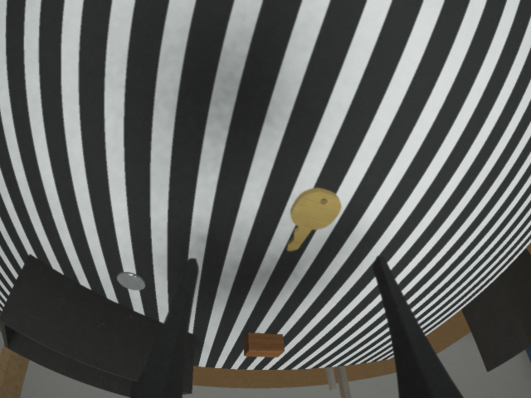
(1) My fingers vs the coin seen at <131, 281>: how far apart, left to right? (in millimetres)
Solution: left 109mm
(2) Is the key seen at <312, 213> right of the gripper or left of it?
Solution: right
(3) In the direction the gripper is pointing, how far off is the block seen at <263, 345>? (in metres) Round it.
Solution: around 0.03m
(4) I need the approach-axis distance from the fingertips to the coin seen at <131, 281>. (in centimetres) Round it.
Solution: around 3cm
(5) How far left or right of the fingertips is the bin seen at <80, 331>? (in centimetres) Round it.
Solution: left 16cm
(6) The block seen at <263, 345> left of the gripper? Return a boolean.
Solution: true
